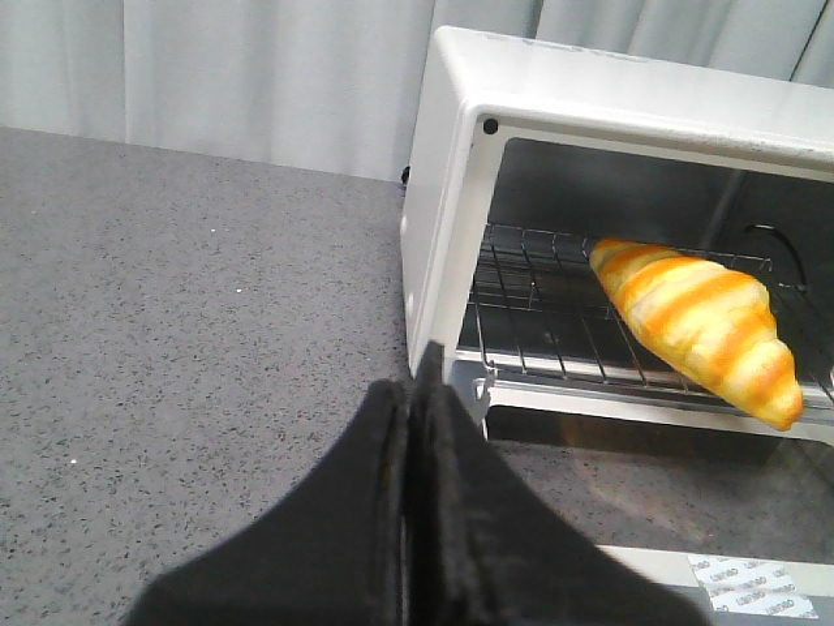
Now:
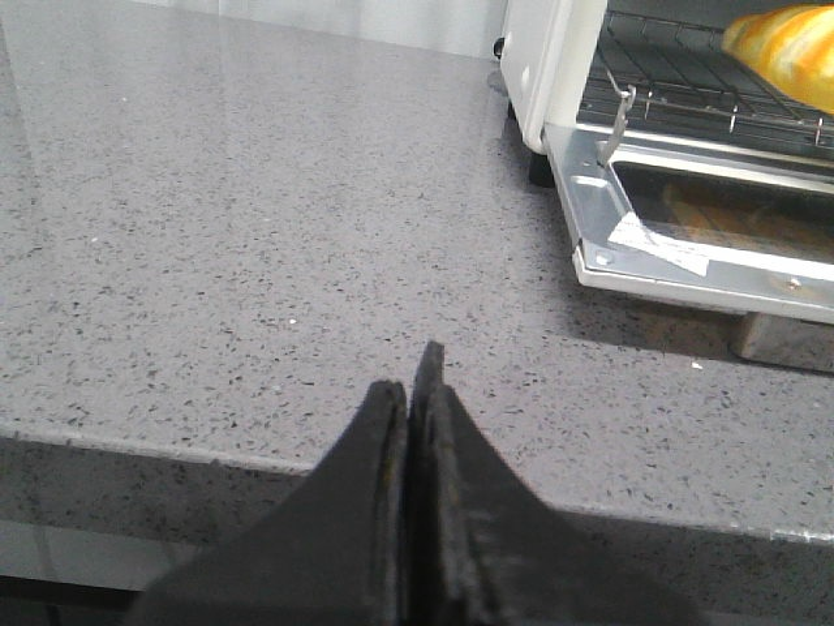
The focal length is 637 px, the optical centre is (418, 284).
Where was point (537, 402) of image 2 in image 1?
out of view
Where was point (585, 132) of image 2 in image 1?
[466, 362]
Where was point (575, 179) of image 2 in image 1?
hidden
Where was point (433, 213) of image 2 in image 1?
hidden
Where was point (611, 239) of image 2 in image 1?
hidden
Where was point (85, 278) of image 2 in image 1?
out of view
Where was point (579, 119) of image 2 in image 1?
[460, 344]
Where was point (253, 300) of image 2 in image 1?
out of view
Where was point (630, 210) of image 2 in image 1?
hidden
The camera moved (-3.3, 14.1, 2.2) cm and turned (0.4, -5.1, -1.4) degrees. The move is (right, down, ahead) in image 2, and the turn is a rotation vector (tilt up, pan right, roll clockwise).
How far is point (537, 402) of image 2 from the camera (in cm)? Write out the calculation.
Match in image 1: out of view, so can't triangulate
Depth ~ 22.0 cm
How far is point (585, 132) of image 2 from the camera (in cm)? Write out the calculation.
Match in image 1: (466, 362)
Lens distortion: small
Corrected for the turn = (466, 362) rotated by (-0.4, 5.1, 1.4) degrees = (522, 369)
Disparity in y = 369 - 132 = 237 px
Pixels from centre = 369 - 284 = 85 px
Depth = (focal length * move down - pixels from centre * move ahead) / disparity = (637 * 14.1 - 85 * 2.2) / 237 = (8981.7 - 187) / 237 = 8794.7 / 237 = 37.1 cm
